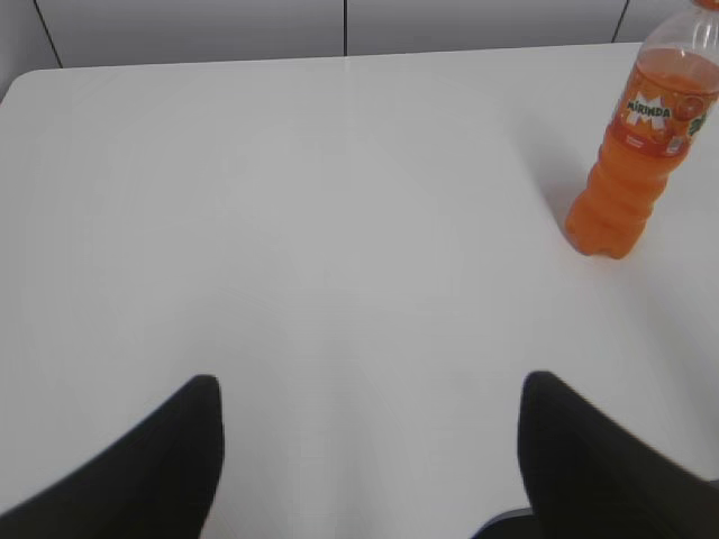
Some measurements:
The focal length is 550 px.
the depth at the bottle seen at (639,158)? 41.2 centimetres
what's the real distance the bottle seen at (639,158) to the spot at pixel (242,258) 32.3 centimetres
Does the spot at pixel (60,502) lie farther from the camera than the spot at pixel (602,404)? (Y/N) N
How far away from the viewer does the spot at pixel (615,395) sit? 38.7 centimetres
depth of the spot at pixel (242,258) 47.3 centimetres
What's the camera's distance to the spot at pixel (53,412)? 37.6 centimetres
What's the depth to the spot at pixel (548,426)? 10.6 centimetres
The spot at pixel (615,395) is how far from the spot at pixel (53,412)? 38.4 centimetres
